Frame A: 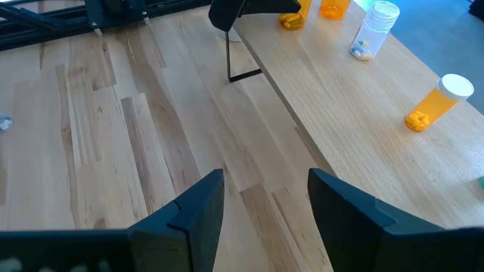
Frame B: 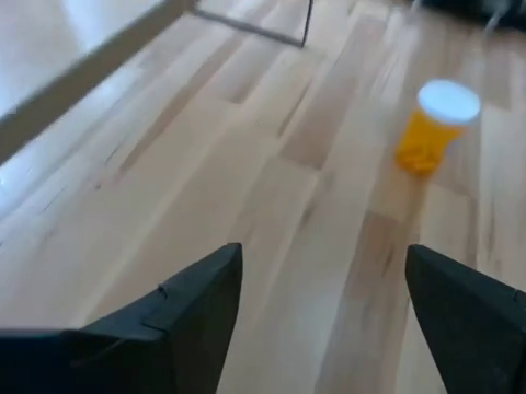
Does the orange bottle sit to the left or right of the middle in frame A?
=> Right.
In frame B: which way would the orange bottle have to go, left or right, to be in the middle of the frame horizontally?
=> Left.
